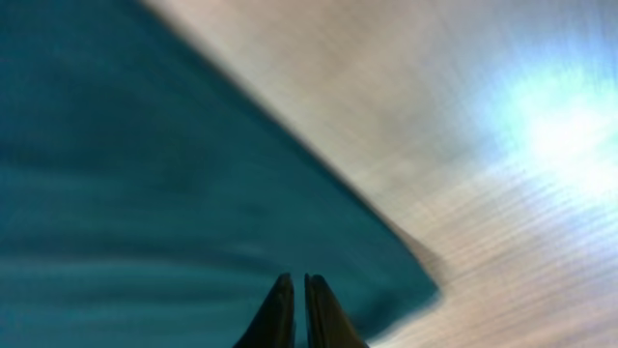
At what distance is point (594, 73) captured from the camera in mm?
121

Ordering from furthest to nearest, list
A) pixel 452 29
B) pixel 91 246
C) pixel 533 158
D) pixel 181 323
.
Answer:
pixel 181 323
pixel 91 246
pixel 533 158
pixel 452 29

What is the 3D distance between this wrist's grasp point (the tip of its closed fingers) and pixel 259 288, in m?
0.09

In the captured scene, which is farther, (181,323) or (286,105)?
(181,323)

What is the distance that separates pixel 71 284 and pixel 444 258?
209 millimetres

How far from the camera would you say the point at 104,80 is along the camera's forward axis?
0.13 meters

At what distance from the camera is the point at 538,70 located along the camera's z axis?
12.1 centimetres

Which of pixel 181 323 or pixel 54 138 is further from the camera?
pixel 181 323

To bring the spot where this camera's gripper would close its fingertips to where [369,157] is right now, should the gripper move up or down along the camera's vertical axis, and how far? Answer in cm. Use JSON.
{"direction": "up", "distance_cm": 4.2}

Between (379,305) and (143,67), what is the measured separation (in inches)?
6.67

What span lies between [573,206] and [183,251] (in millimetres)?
195

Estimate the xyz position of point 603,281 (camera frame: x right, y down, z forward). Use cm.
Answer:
(16.0, 5.9, 16.7)

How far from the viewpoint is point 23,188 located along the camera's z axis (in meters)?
0.15

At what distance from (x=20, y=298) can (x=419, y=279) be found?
232 millimetres

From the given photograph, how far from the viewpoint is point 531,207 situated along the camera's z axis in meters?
0.15

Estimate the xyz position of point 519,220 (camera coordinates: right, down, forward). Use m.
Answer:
(0.105, 0.024, 0.152)

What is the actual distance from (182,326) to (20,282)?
0.09m

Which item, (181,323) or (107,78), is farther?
(181,323)

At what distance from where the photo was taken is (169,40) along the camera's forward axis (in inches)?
4.71

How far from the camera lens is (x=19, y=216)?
15.9cm

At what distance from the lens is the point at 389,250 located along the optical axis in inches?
6.36

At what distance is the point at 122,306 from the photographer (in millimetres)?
186

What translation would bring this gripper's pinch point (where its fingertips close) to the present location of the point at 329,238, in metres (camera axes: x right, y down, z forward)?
(0.012, -0.002, 0.064)

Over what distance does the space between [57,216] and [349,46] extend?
0.16 metres

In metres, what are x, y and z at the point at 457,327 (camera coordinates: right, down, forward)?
(0.089, 0.091, 0.183)

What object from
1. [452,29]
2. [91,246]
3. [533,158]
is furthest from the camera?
[91,246]

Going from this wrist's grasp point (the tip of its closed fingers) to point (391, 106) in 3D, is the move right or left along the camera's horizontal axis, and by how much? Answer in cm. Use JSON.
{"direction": "right", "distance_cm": 3.5}
